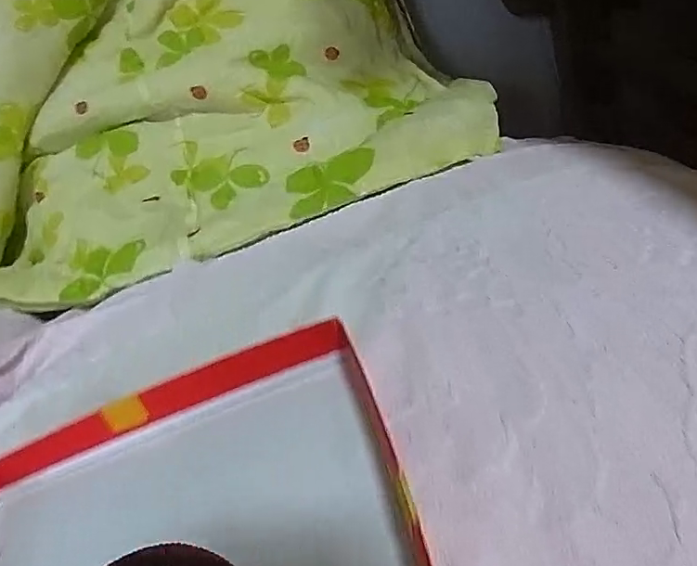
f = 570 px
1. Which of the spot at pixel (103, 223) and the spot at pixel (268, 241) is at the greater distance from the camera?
the spot at pixel (103, 223)
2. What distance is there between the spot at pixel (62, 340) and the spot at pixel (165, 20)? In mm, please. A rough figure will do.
~466 millimeters
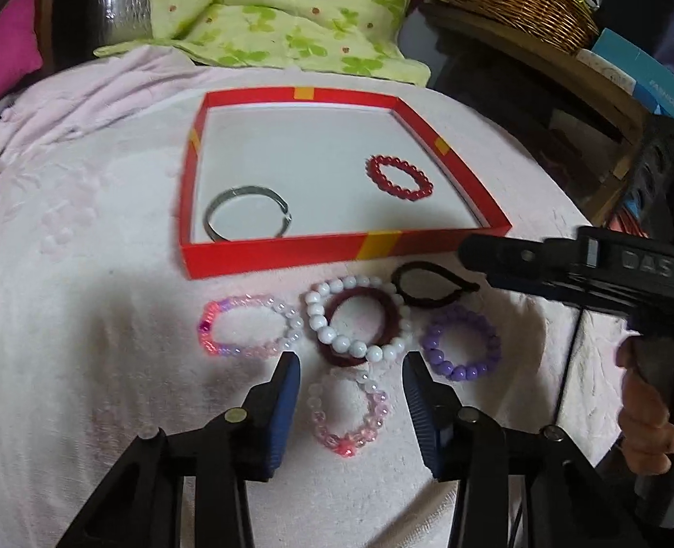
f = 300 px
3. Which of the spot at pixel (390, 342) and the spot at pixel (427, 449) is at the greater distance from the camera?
the spot at pixel (390, 342)
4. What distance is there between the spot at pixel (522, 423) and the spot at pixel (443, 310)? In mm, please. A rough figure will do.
~102 millimeters
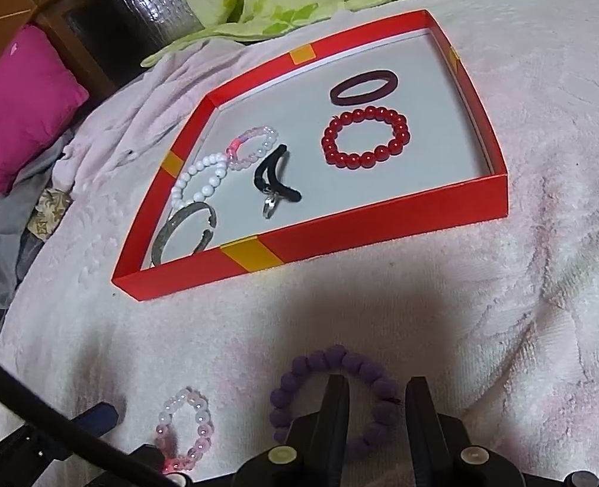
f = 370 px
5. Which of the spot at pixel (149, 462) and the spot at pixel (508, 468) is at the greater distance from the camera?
the spot at pixel (149, 462)
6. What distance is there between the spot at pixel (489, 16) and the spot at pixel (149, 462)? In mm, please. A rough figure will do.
~497 millimeters
